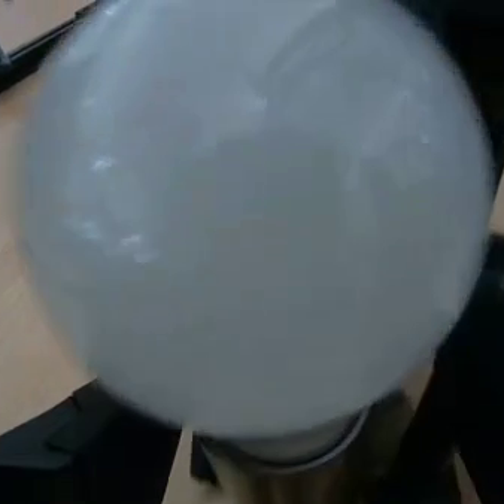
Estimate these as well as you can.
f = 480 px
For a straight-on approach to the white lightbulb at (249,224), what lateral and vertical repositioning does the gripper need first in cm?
1.2cm left and 4.1cm up.
